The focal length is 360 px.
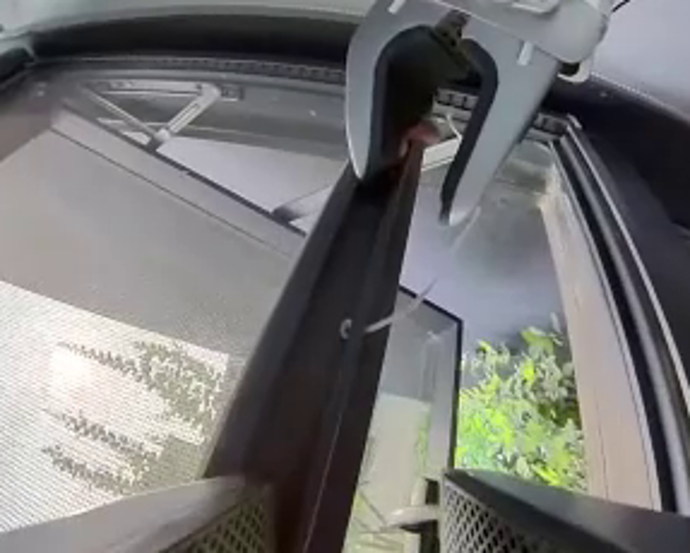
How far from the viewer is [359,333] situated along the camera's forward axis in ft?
0.41

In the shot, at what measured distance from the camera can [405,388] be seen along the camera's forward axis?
539 mm

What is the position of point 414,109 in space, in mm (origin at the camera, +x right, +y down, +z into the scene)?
(43, -106, 215)

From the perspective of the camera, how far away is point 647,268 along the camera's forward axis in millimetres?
177

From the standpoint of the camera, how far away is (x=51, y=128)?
475 mm

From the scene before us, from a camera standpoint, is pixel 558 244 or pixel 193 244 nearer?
pixel 558 244

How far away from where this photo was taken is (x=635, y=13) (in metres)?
0.27

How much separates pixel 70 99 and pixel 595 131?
71.5 centimetres

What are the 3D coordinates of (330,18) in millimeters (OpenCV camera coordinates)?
(-20, -297, 370)

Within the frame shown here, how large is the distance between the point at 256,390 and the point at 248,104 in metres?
0.42

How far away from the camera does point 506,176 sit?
1.414 ft

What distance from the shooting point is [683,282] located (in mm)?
180

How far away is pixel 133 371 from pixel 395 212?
359mm

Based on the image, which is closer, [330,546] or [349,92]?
[330,546]

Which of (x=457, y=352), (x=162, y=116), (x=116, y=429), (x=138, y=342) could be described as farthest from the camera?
(x=457, y=352)

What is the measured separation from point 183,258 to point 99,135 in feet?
0.77

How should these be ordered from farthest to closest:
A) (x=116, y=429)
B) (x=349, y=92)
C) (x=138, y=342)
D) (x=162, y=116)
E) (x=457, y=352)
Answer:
(x=457, y=352)
(x=162, y=116)
(x=138, y=342)
(x=116, y=429)
(x=349, y=92)

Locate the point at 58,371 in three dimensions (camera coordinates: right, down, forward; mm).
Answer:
(-308, 97, 329)

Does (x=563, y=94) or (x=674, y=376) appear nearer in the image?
(x=674, y=376)

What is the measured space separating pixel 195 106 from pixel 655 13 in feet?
1.82

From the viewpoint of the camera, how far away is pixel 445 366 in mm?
553

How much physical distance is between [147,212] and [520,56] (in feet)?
1.66

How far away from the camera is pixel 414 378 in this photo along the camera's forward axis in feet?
1.83
